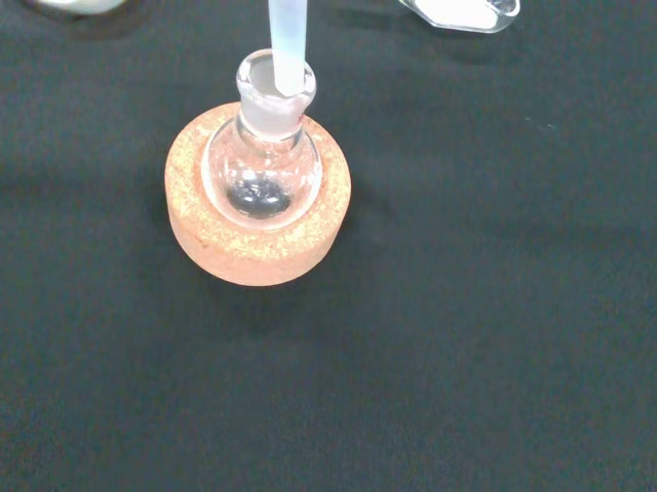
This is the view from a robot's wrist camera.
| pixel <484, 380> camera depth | 27.6 centimetres. |
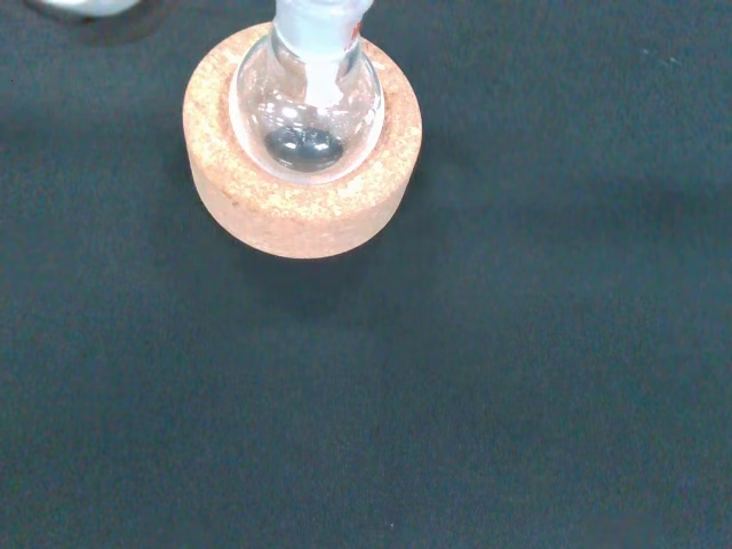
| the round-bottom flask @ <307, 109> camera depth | 21.1 centimetres. |
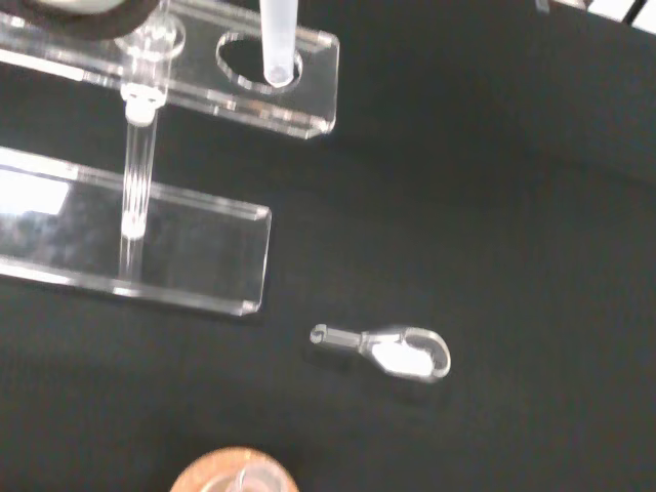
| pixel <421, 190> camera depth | 57.2 centimetres. |
